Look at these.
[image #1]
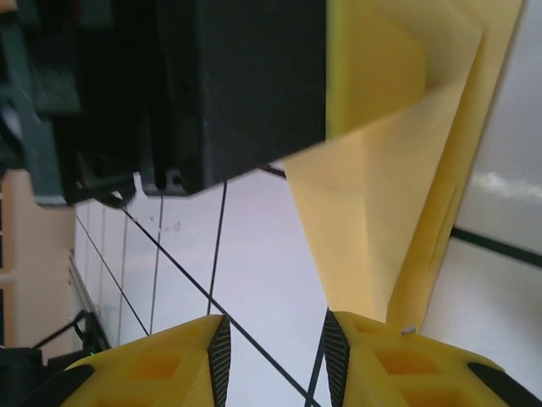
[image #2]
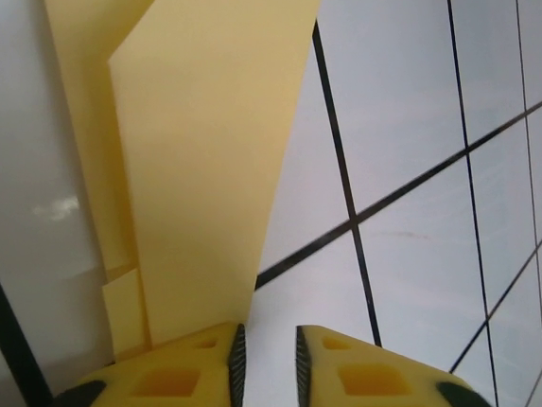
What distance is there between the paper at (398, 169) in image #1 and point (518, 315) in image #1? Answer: It comes to 58 mm.
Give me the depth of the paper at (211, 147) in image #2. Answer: Maybe 82 mm.
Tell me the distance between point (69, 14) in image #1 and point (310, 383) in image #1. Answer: It comes to 167 mm.
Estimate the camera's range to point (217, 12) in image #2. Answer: Maybe 79 mm.
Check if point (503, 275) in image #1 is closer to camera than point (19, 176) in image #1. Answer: yep
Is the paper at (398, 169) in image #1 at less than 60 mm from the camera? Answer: nope
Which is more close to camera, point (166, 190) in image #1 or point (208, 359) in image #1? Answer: Point (208, 359) in image #1 is nearer the lens.
